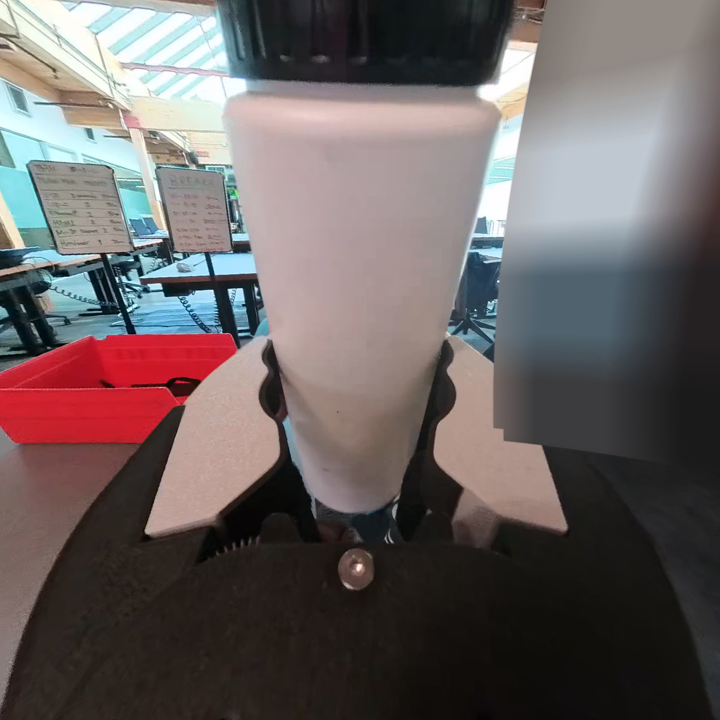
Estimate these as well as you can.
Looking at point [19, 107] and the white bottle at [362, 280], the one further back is point [19, 107].
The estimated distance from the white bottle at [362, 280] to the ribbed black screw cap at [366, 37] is 4.4 centimetres.
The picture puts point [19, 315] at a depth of 243.4 centimetres.
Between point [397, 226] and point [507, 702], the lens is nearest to point [507, 702].
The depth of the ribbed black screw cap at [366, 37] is 5.4 centimetres.
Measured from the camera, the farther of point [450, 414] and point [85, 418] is point [85, 418].
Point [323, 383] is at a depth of 10.6 centimetres.
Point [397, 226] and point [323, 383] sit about 5.7 centimetres from each other.
